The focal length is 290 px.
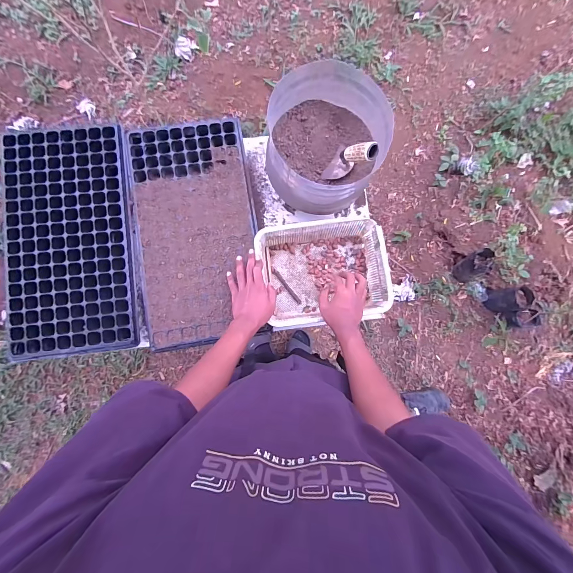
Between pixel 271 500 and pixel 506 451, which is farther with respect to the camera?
pixel 506 451

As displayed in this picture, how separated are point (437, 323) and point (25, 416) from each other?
1.997 meters

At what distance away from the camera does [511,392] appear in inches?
58.18

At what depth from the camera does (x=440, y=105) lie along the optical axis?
162.4 cm

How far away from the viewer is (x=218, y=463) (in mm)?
239

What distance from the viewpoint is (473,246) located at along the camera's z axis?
1443 millimetres

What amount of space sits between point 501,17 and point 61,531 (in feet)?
8.685

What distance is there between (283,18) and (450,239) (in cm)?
141.9

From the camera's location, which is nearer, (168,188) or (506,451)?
(168,188)

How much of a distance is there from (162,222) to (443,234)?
1.313 m

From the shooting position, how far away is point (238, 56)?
1489mm

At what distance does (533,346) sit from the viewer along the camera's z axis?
1494 millimetres

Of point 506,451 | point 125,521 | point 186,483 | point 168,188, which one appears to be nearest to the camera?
point 125,521

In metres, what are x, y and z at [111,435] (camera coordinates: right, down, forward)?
(-0.167, 0.142, 0.280)

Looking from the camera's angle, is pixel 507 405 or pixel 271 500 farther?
pixel 507 405

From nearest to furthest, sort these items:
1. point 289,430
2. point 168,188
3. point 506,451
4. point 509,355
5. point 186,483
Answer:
point 186,483
point 289,430
point 168,188
point 506,451
point 509,355

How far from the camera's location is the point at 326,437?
287 millimetres

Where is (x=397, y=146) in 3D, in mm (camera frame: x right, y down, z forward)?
(595, -749, 1574)

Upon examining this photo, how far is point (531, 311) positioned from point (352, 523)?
1.526 metres

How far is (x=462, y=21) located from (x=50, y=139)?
2.141 m

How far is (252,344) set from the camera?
1.360m

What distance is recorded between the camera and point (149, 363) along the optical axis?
1432 mm

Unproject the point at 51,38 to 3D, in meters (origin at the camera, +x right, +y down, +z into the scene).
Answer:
(-1.188, -1.255, 1.482)
